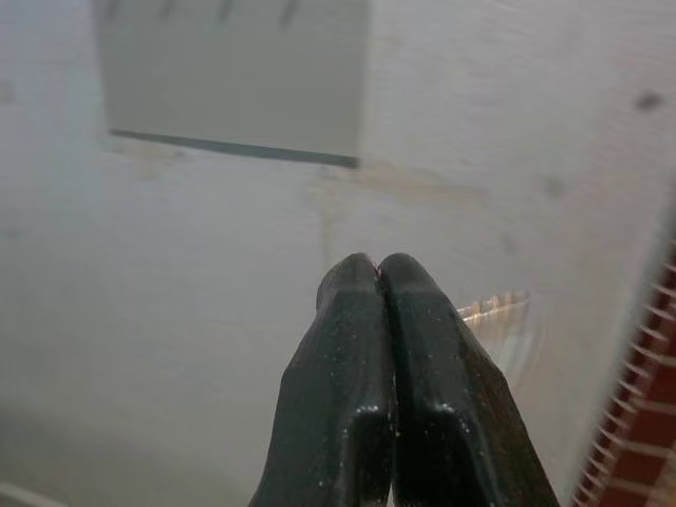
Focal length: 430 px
Would pixel [580, 260] be more than 5.5 in from the camera in this shot? Write 1 for yes and 0 for no. Answer: 1
Is the separation between pixel [559, 474] and the camera under 9.1 in? Write 1 for yes and 0 for no. Answer: 0
Is pixel [660, 212] or pixel [133, 33] the nearer one? Answer: pixel [660, 212]
Could you estimate how far pixel [271, 282] is from the camera? Answer: about 18.3 in
Quick check: how far is pixel [580, 260] from pixel [660, 212]? Answer: about 2.5 in
Depth reading at pixel [669, 49]? Answer: about 10.9 in
